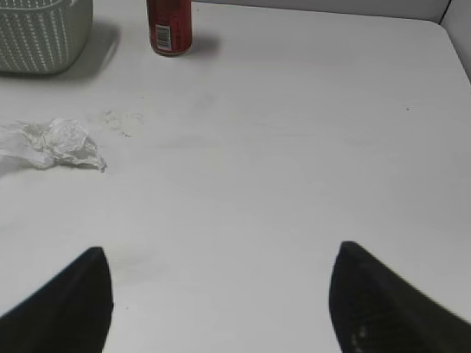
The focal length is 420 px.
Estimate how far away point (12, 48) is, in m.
0.465
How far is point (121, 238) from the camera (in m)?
0.364
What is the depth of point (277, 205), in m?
0.392
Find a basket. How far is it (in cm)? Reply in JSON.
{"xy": [20, 36], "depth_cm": 45.2}
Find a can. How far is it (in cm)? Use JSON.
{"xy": [169, 16], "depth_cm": 49.7}
